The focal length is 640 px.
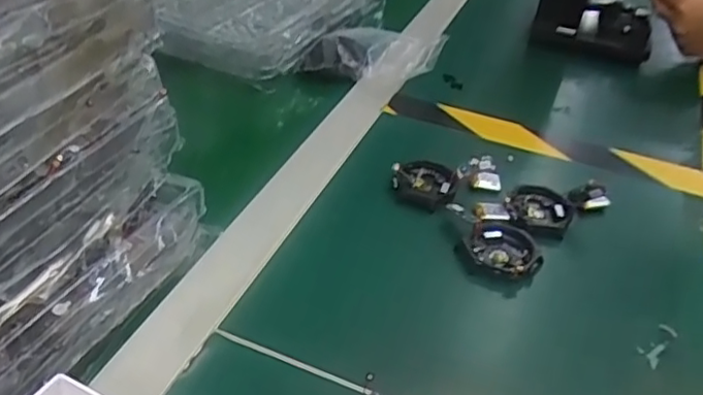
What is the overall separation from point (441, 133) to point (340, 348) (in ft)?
0.696

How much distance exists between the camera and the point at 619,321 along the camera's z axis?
0.498 meters

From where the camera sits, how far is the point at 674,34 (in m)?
0.713

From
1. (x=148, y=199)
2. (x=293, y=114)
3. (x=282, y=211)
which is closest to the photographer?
(x=148, y=199)

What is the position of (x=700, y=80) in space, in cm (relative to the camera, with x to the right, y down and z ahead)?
(40.1, -13.4, 75.8)

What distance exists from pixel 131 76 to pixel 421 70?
0.327m

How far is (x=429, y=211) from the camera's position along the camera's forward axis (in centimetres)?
48.8

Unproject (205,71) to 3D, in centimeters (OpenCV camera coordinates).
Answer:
(-14.2, -12.3, 62.5)

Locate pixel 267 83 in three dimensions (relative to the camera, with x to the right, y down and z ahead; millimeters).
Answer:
(-80, -110, 617)

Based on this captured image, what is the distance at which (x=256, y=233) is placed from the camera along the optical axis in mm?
483

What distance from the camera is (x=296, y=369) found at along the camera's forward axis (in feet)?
1.181

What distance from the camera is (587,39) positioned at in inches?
29.08

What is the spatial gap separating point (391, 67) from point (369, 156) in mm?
89

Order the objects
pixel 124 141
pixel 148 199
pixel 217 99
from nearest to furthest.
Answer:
pixel 124 141, pixel 148 199, pixel 217 99

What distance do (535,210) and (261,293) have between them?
235mm

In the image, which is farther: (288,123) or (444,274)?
(288,123)

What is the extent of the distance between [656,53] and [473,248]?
1.446 ft

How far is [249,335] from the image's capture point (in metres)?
0.558

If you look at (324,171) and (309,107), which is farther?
(309,107)

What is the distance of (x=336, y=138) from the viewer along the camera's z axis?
1.907 feet

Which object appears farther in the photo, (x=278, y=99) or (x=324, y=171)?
(x=278, y=99)

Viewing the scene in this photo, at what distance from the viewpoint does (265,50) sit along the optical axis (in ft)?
1.988

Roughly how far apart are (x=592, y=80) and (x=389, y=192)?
328mm
